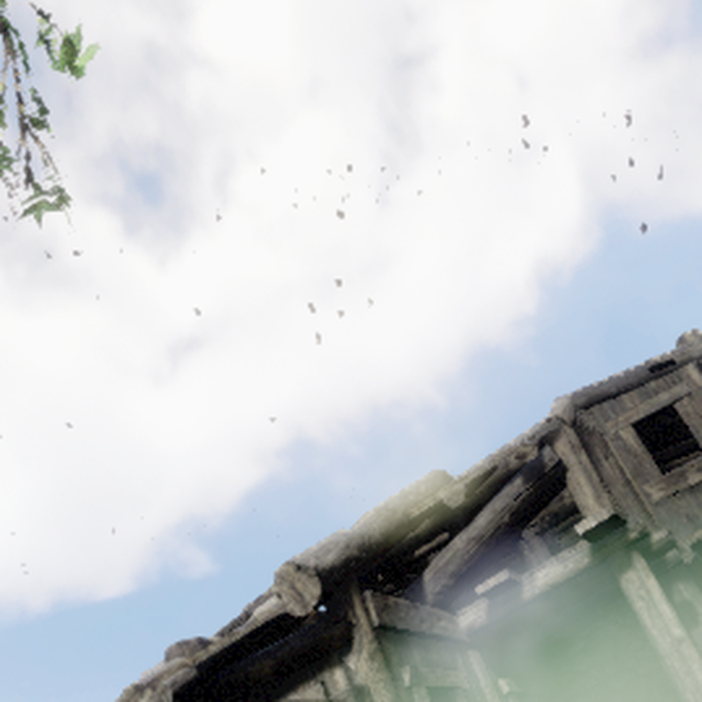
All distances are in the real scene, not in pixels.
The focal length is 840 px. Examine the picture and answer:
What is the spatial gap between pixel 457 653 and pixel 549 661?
2528 mm

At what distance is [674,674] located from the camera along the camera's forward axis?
28.1 feet

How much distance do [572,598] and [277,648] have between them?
419 cm

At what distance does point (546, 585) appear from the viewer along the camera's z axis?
32.4 ft

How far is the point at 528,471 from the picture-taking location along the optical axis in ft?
34.7

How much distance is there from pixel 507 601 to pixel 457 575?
2.71 feet

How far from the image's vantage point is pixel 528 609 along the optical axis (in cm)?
1084

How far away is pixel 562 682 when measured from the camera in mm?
11403

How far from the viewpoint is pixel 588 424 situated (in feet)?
42.3

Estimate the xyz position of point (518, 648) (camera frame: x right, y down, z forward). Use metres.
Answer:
(2.43, 4.36, 11.39)

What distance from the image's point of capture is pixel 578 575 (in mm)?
9789

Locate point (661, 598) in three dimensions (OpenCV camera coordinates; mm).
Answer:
(3668, 2926, 9130)

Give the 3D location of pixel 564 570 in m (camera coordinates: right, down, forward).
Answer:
(2.66, 2.73, 9.79)

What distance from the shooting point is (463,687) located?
928cm

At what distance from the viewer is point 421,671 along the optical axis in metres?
8.79
